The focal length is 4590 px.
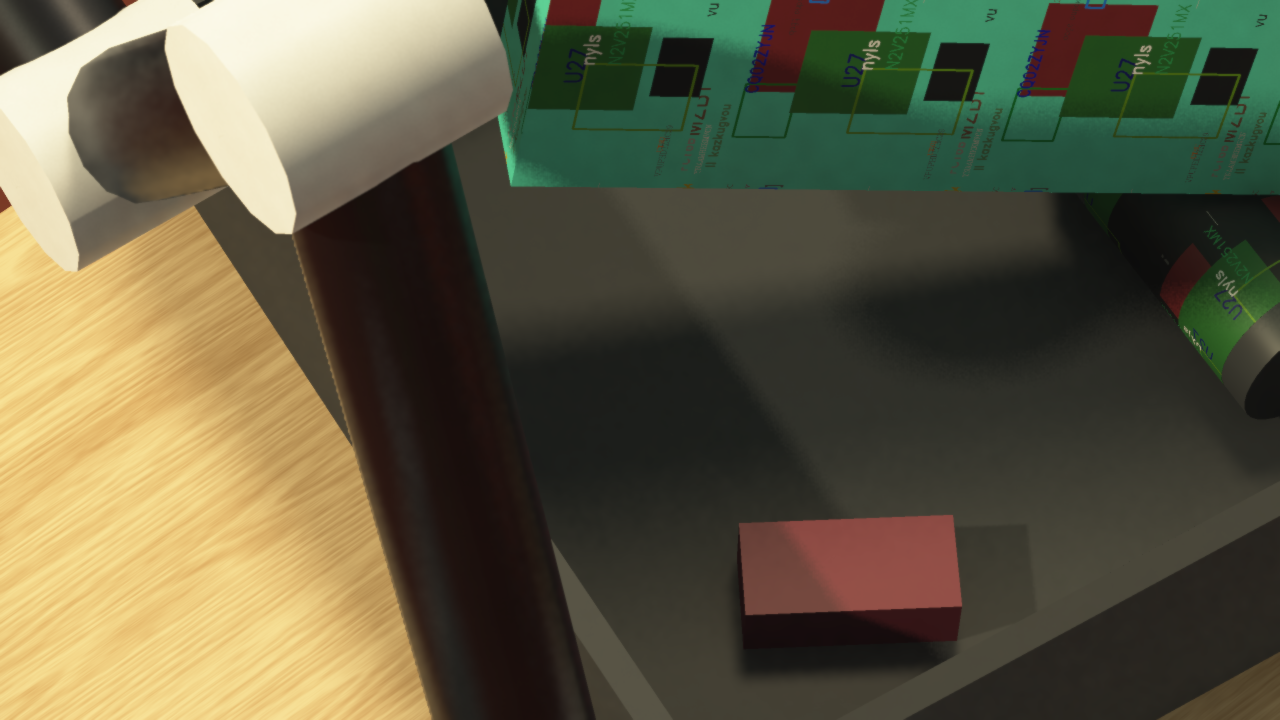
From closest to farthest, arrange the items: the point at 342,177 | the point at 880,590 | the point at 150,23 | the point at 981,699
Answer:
the point at 342,177
the point at 150,23
the point at 981,699
the point at 880,590

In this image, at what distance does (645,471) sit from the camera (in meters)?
1.754

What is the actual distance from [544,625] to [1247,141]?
42.8 cm

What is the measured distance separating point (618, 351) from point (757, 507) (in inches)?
3.44

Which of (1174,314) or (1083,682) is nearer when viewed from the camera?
(1083,682)

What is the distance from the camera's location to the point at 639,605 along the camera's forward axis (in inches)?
67.84

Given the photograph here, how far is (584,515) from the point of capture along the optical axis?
5.719ft

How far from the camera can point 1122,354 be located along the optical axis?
1783 mm

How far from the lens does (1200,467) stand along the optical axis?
175.7 cm

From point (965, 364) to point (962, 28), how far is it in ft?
0.590

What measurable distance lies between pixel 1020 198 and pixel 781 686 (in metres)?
0.239

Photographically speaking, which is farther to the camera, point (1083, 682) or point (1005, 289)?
point (1005, 289)

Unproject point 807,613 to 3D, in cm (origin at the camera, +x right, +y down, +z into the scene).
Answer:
(6.2, 9.3, 169.2)

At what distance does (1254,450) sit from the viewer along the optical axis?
5.779 ft

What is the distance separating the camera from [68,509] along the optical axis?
5.727ft

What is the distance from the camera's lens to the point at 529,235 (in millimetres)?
1809

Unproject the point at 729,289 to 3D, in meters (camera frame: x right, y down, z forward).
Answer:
(0.035, -0.028, 1.797)
